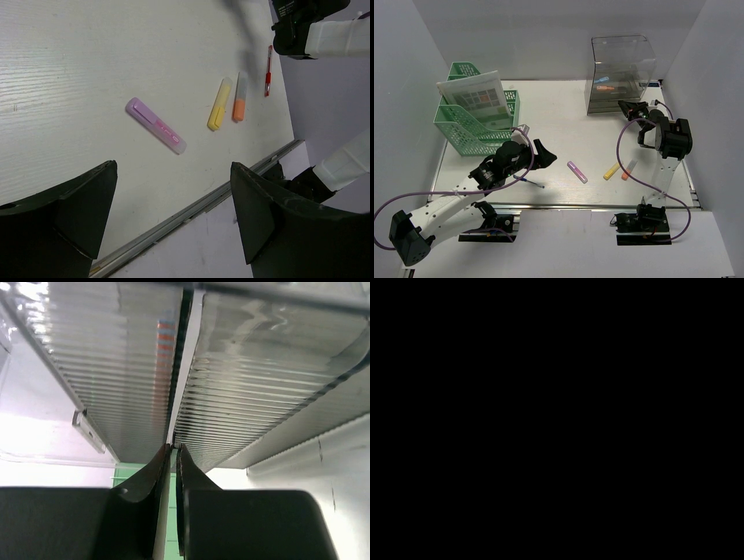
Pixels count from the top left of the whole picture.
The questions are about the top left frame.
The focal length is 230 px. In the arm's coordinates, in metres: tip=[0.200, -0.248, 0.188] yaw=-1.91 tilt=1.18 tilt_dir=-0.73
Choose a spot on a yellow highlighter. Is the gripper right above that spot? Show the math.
Yellow highlighter: pixel (218, 112)
Spot straight below the gripper: (80, 169)
Offset right in the image ≈ 0.238 m
Offset up in the image ≈ 0.109 m
Image right, in the arm's axes = (cos(yaw), sin(yaw)) = (cos(-1.91), sin(-1.91)) = (-0.333, -0.943)
Image up, in the arm's axes = (-sin(yaw), cos(yaw)) = (0.943, -0.333)
Move = offset right × image right + offset up × image up = 0.238 × (-0.333, -0.943) + 0.109 × (0.943, -0.333) = (0.024, -0.261) m
Target = tip + move = (0.200, -0.248) + (0.024, -0.261) = (0.224, -0.509) m
Distance to move = √(0.024² + (-0.261)²) = 0.262 m
Lined up (within 0.02 m)? 0.262 ≥ 0.02, so no
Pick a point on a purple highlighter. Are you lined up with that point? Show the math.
Purple highlighter: pixel (157, 125)
Spot straight below the gripper: (80, 169)
Offset right in the image ≈ 0.098 m
Offset up in the image ≈ 0.065 m
Image right, in the arm's axes = (cos(yaw), sin(yaw)) = (cos(-1.91), sin(-1.91)) = (-0.333, -0.943)
Image up, in the arm's axes = (-sin(yaw), cos(yaw)) = (0.943, -0.333)
Move = offset right × image right + offset up × image up = 0.098 × (-0.333, -0.943) + 0.065 × (0.943, -0.333) = (0.029, -0.114) m
Target = tip + move = (0.200, -0.248) + (0.029, -0.114) = (0.229, -0.362) m
Distance to move = √(0.029² + (-0.114)²) = 0.118 m
Lined up (within 0.02 m)? 0.118 ≥ 0.02, so no
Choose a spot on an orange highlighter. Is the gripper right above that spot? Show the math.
Orange highlighter: pixel (239, 98)
Spot straight below the gripper: (80, 169)
Offset right in the image ≈ 0.307 m
Offset up in the image ≈ 0.153 m
Image right, in the arm's axes = (cos(yaw), sin(yaw)) = (cos(-1.91), sin(-1.91)) = (-0.333, -0.943)
Image up, in the arm's axes = (-sin(yaw), cos(yaw)) = (0.943, -0.333)
Move = offset right × image right + offset up × image up = 0.307 × (-0.333, -0.943) + 0.153 × (0.943, -0.333) = (0.042, -0.340) m
Target = tip + move = (0.200, -0.248) + (0.042, -0.340) = (0.242, -0.588) m
Distance to move = √(0.042² + (-0.340)²) = 0.343 m
Lined up (within 0.02 m)? 0.343 ≥ 0.02, so no
